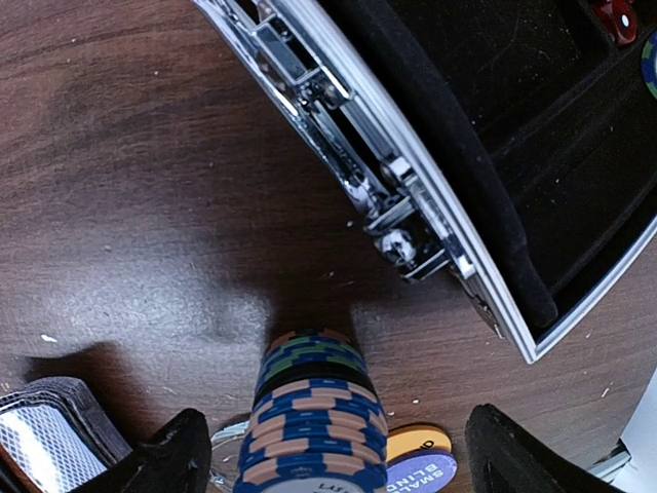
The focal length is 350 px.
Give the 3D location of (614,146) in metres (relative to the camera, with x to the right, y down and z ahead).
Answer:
(0.102, -0.036, 0.095)

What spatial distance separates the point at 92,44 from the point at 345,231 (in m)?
0.106

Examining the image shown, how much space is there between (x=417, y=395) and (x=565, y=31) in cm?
15.3

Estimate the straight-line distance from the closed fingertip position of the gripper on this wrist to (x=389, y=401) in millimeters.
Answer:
51

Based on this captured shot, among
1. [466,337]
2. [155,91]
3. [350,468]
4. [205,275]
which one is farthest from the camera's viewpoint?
[466,337]

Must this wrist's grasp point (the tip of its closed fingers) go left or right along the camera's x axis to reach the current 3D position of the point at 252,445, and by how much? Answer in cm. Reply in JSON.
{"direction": "left", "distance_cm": 2.1}

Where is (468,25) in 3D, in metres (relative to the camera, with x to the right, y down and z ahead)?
(0.040, -0.064, 0.083)

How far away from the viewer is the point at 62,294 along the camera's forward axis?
0.105m

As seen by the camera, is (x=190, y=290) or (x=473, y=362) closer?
(x=190, y=290)

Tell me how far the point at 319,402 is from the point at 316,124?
7.2 centimetres

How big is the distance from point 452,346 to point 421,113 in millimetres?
101

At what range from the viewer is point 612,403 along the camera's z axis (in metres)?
0.173

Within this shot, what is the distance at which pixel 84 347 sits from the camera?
11.3 cm

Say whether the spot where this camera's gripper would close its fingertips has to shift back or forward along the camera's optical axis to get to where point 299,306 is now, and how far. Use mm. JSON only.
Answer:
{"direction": "forward", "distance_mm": 25}

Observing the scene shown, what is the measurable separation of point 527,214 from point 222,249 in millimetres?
98

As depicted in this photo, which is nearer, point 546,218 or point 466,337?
point 546,218

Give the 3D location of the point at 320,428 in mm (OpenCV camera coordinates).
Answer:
(-3, 42, 72)

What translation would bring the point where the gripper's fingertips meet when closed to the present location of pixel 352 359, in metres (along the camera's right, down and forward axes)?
(0.004, -0.018, 0.013)

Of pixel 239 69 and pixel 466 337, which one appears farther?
pixel 466 337

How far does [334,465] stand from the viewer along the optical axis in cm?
6.7

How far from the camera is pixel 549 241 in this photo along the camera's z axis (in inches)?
3.65

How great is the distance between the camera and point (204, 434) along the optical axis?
9.2 cm

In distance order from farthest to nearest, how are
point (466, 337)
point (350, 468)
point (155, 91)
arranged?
point (466, 337) → point (155, 91) → point (350, 468)

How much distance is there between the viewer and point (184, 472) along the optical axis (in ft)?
0.251

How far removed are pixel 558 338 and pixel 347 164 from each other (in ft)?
0.262

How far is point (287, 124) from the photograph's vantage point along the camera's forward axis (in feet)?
0.323

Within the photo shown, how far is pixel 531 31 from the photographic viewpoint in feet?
0.277
